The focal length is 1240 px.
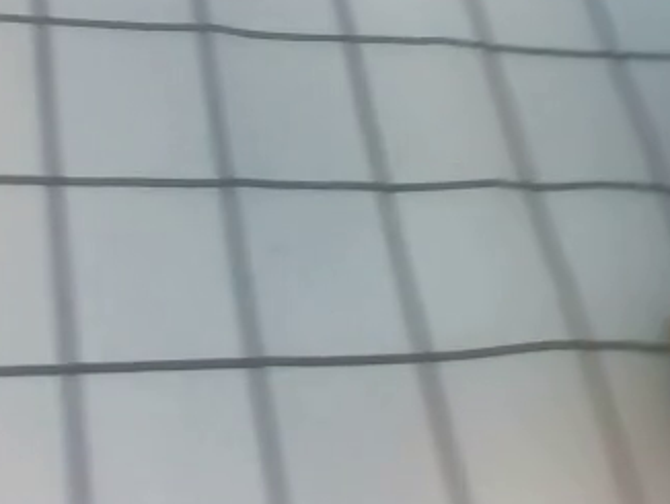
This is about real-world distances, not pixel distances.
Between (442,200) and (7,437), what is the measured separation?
0.12 m

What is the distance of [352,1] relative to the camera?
34.3 cm

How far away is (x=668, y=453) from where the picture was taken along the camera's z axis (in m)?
0.28

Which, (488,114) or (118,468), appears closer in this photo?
(118,468)

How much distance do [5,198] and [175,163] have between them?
0.04 m

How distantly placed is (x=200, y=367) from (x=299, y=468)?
0.03 m

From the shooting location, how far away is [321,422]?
269 mm

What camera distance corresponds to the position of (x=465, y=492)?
0.27m

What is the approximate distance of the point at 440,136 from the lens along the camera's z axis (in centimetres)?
32.3

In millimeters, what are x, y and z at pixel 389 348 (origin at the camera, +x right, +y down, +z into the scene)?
(12, 22, 283)

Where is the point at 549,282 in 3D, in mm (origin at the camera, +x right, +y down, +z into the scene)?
(53, 8, 304)

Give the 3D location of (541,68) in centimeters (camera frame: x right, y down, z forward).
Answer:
(5.7, -5.1, 34.5)

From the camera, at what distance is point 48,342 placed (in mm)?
267

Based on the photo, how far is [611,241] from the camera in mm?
315

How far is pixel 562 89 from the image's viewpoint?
342 millimetres

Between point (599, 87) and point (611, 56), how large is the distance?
0.56 inches

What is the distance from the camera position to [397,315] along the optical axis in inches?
11.38

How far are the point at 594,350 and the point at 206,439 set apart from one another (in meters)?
0.10

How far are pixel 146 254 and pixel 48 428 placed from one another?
1.89 inches
